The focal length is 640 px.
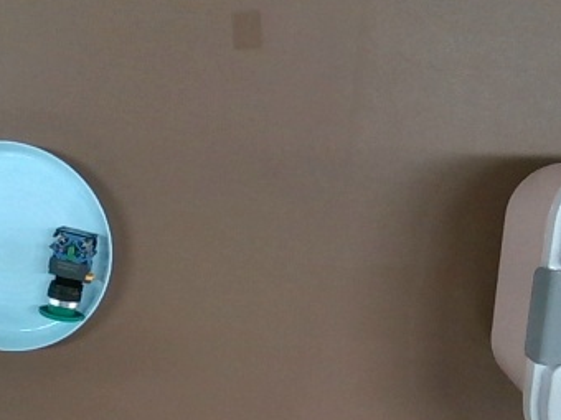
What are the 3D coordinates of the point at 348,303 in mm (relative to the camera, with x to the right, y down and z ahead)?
(61, 85, 580)

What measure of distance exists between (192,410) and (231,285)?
126mm

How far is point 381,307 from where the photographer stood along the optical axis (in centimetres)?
58.3

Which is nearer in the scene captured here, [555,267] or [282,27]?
[555,267]

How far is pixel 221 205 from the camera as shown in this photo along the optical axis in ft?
1.837

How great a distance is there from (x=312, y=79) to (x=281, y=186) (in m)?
0.092

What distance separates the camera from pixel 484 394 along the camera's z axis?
1.974 feet

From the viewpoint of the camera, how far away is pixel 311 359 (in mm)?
583

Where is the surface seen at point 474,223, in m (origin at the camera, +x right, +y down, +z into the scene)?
(0.168, 0.013, 0.582)

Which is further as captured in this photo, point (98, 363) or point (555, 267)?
point (98, 363)

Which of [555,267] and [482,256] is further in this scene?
[482,256]

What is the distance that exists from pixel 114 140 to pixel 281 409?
287 mm

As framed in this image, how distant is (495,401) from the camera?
60.3 cm

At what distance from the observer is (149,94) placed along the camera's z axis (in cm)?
54.4

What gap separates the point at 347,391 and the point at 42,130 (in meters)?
0.360

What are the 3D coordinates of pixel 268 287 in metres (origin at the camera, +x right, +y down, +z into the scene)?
(-0.012, 0.070, 0.572)

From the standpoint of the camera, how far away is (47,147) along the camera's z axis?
1.772ft

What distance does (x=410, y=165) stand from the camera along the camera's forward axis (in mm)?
571

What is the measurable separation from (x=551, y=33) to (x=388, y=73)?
0.136m

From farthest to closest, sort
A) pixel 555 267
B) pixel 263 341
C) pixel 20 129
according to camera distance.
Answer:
1. pixel 263 341
2. pixel 20 129
3. pixel 555 267

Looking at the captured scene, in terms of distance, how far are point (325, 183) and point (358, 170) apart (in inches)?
1.18

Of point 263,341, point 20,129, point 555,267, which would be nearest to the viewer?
point 555,267

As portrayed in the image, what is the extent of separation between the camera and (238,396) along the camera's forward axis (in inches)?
22.85
